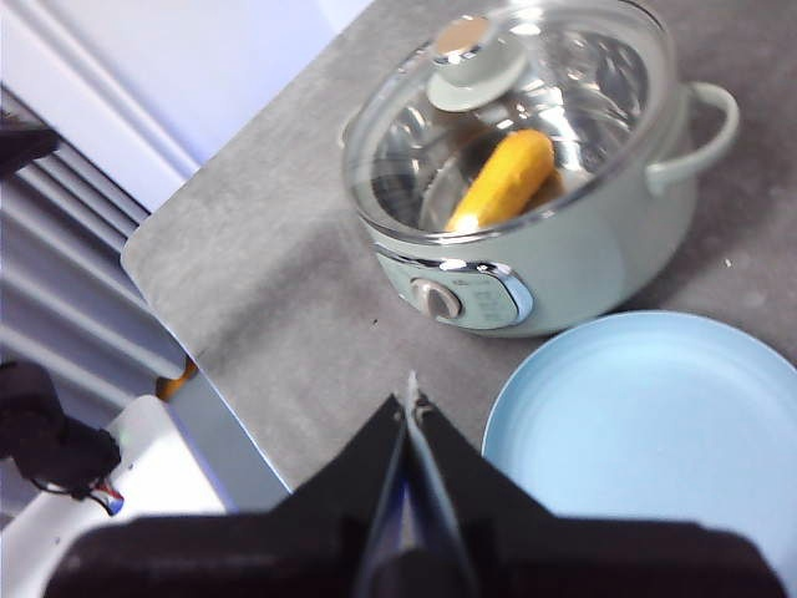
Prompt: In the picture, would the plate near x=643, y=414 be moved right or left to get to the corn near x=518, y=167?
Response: left

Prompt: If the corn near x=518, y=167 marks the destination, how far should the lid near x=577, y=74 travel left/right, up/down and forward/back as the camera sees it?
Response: 49 mm to the left, 77 mm down, 14 mm back

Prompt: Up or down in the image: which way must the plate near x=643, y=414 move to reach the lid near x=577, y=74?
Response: up

